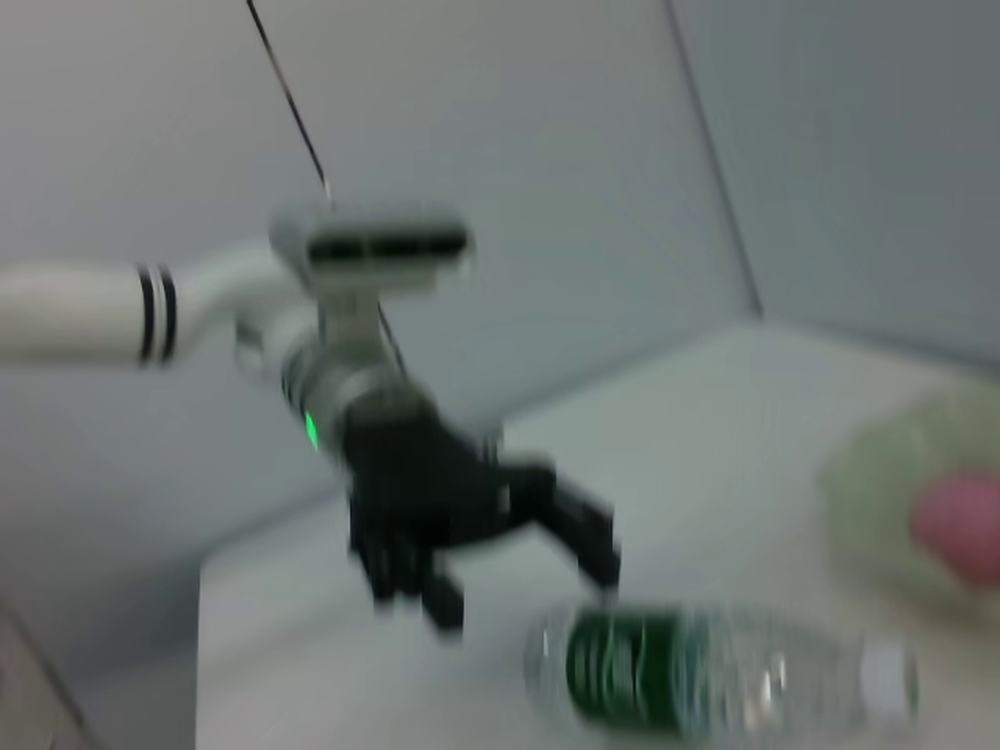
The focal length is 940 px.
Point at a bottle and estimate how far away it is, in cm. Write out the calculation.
Pixel: (724, 678)
Edge pixels: (525, 672), (915, 682)
Size in the image = √((915 − 525)² + (682 − 672)²) = 390 px
Actual size ≈ 17.6 cm
Depth = focal length × actual size ÷ size in the image = 940 × 17.6 ÷ 390 = 42.4 cm
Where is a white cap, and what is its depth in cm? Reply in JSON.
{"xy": [886, 660], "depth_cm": 39.5}
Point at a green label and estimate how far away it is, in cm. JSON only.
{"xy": [619, 657], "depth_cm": 43.7}
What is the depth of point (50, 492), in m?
0.82
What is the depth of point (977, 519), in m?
0.45
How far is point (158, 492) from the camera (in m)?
0.85
